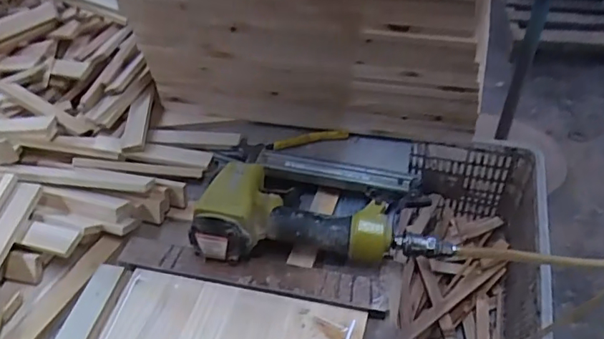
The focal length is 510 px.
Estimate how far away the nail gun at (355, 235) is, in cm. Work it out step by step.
Opposite edges: (200, 196), (461, 194)
True size ~ 28.8 cm
Size in the image = sqrt((461 - 200)**2 + (196 - 194)**2) = 261 px
Depth = focal length * true size / size in the image = 510 * 28.8 / 261 = 56.3 cm
